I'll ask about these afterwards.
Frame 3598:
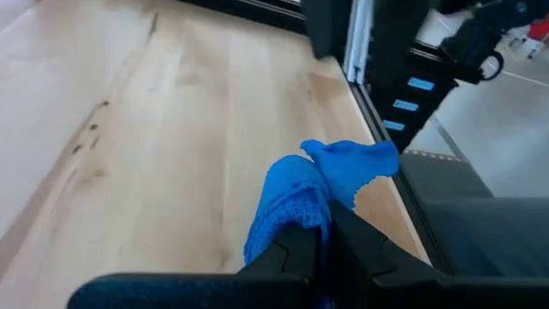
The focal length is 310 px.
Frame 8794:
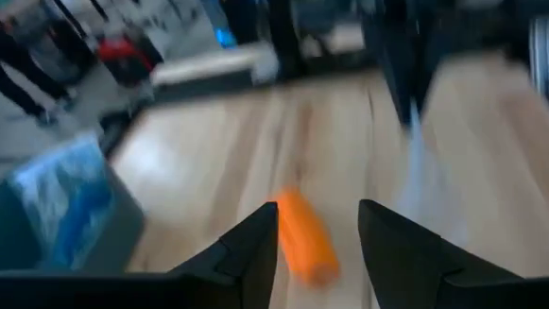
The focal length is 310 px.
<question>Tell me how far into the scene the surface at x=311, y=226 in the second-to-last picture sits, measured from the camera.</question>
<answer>Around 8.0 centimeters.</answer>
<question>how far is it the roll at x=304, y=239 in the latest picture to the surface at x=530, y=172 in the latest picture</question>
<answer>Straight line: 26.6 centimeters.</answer>
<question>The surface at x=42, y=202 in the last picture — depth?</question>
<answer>I'd say 41.6 centimeters.</answer>
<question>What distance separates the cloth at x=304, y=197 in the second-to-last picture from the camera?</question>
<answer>The depth is 9.2 centimeters.</answer>
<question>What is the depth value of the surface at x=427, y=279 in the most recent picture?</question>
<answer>Its depth is about 6.0 centimeters.</answer>
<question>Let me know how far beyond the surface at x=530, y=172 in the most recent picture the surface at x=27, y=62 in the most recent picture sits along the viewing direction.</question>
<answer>The gap is 270.4 centimeters.</answer>
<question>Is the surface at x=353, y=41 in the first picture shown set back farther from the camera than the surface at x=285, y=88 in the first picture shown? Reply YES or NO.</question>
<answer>YES.</answer>
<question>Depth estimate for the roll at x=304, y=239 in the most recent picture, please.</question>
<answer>Somewhere near 31.7 centimeters.</answer>
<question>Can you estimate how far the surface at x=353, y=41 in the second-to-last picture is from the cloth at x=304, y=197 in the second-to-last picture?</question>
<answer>Roughly 33.2 centimeters.</answer>
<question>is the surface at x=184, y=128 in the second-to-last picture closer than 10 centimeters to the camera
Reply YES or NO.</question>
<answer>NO.</answer>
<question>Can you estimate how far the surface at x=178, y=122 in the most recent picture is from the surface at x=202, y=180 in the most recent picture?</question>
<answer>roughly 19.7 centimeters</answer>
